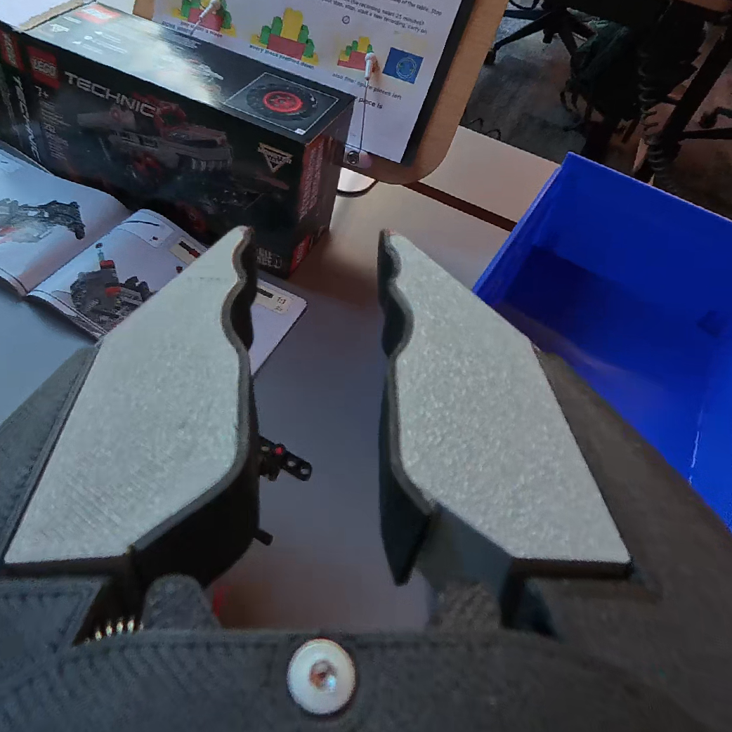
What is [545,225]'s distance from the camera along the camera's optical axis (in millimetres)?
575

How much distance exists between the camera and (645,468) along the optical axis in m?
0.080

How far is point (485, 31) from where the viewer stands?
1.518 ft

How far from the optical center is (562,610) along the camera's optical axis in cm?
6.5

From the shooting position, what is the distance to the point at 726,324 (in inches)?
21.87

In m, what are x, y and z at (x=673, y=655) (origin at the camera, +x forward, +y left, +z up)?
(0.062, -0.029, -0.027)

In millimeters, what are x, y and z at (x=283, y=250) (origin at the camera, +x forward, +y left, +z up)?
(469, 72, 103)

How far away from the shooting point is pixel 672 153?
78.05 inches

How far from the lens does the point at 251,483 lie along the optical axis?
80 mm

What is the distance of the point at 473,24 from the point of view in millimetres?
461

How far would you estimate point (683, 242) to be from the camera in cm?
52.7
